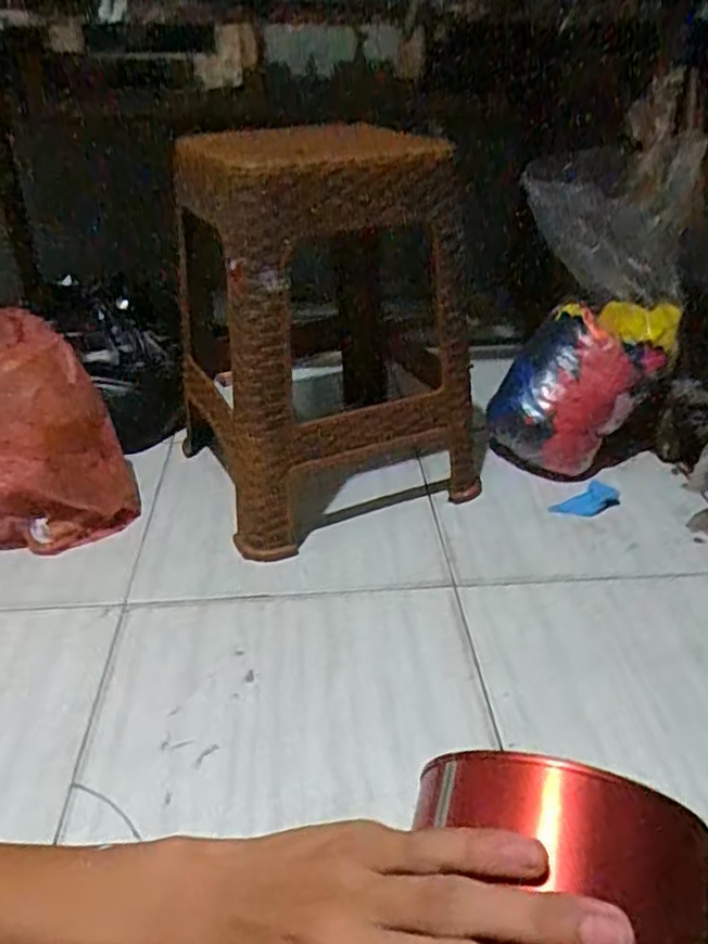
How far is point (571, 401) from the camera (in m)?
1.01
